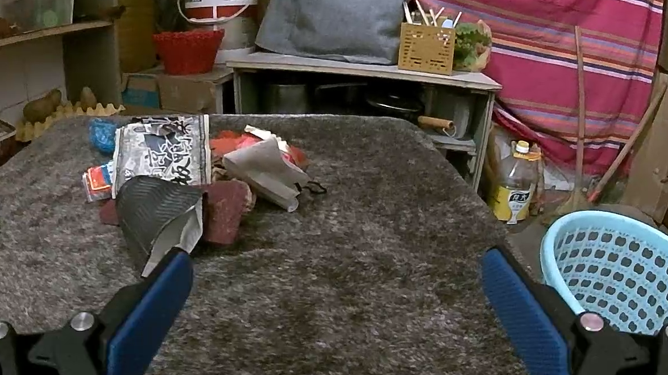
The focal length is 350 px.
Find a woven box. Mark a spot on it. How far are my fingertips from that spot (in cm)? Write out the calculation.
Where the fingertips would meet: at (339, 242), depth ≈ 12.9 cm
Woven box: at (427, 48), depth ≈ 93.2 cm
Forward = object depth − fingertip depth = 93.2 − 12.9 = 80.3 cm
Right of the fingertips ≈ 25.4 cm
Down from the fingertips ≈ -30.9 cm
Total distance = √(forward² + right² + down²) = √(80.3² + 25.4² + (-30.9)²) = 89.7 cm
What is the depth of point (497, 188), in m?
1.185
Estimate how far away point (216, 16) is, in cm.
110.0
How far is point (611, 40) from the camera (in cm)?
113.8
